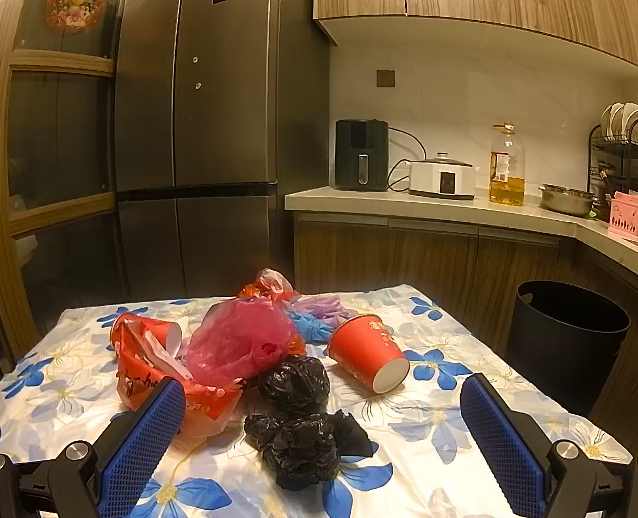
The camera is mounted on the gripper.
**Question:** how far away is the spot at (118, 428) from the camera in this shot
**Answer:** 2.9 inches.

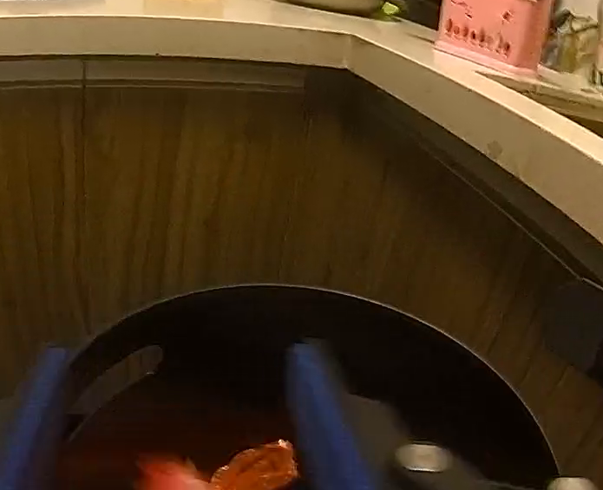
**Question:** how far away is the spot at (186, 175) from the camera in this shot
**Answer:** 28.0 inches.

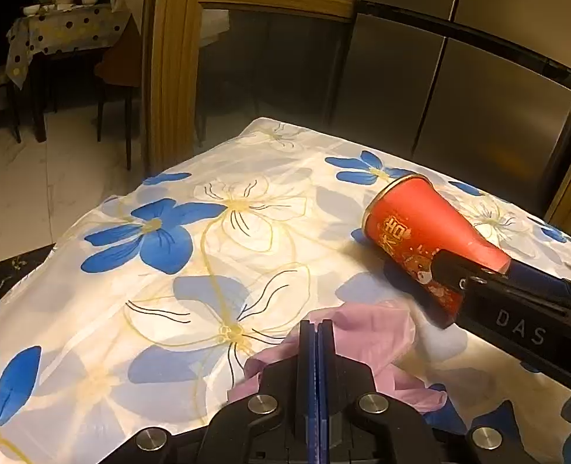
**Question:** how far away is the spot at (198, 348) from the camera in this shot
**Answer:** 6.4 inches.

